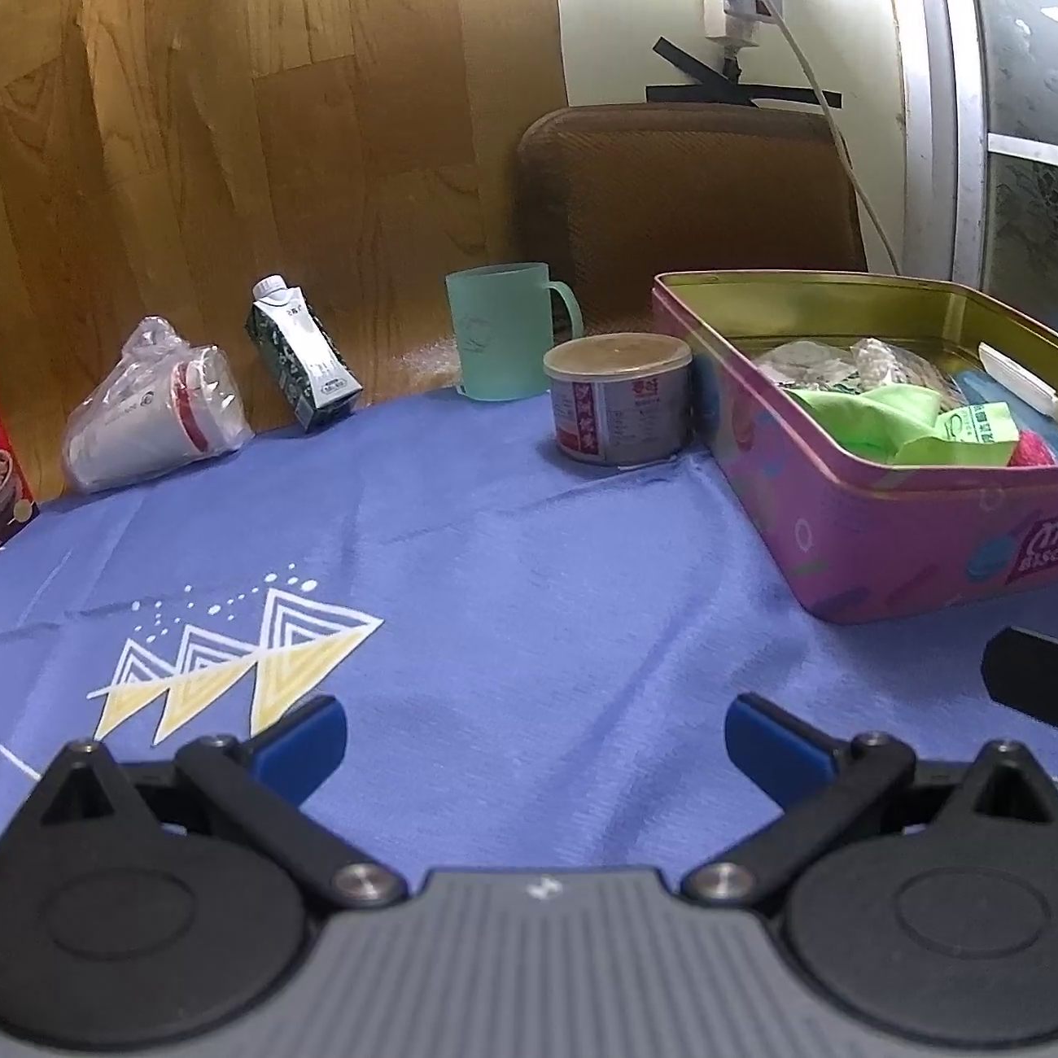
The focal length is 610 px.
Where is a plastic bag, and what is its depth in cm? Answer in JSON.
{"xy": [169, 405], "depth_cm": 38.8}
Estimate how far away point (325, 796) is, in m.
0.179
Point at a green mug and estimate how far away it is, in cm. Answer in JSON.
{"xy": [499, 303], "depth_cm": 41.7}
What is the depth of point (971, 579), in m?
0.206
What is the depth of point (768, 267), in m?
0.514
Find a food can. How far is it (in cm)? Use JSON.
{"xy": [617, 387], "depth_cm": 30.8}
